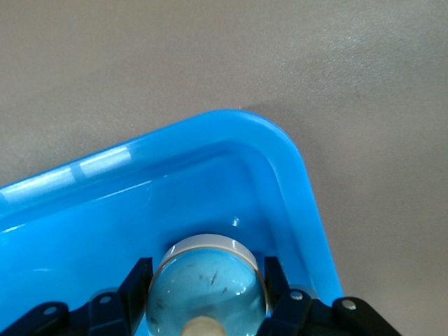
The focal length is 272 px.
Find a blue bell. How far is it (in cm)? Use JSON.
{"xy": [209, 290], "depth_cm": 11.8}
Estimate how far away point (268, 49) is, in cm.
14.1
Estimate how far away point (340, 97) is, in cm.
14.4
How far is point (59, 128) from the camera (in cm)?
15.5
